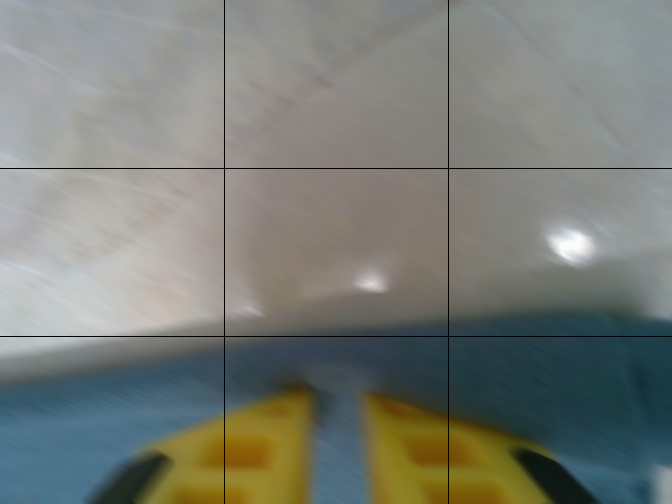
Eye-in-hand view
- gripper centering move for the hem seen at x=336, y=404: Left by 0.0cm, up by 0.8cm.
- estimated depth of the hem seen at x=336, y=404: 8.4cm.
